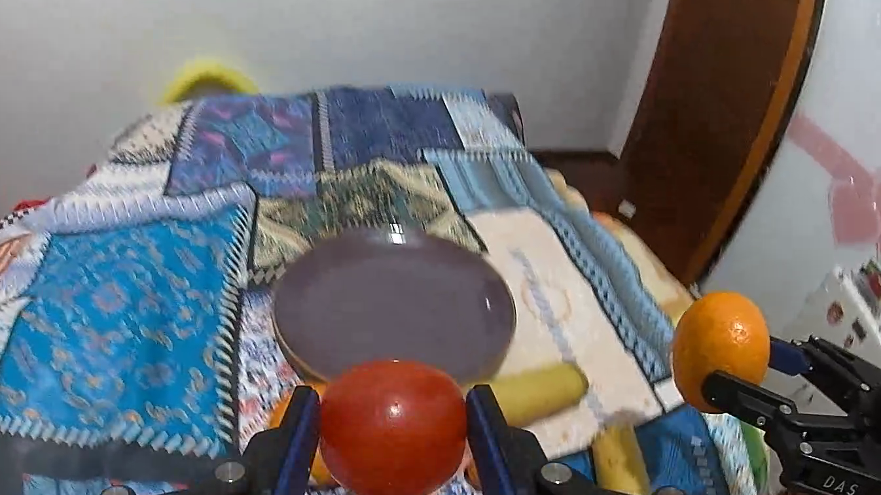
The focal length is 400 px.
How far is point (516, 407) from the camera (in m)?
0.243
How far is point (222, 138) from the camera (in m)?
0.454
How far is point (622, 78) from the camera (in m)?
1.663
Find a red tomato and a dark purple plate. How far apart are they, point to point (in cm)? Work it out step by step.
Red tomato: at (392, 419), depth ≈ 10.0 cm
Dark purple plate: at (366, 295), depth ≈ 33.6 cm
Gap in the image plane ≈ 3.9 cm
Depth gap = 33.6 - 10.0 = 23.6 cm
Total distance = √(gap in the image plane² + depth gap²) = √(3.9² + 23.6²) = 23.9 cm
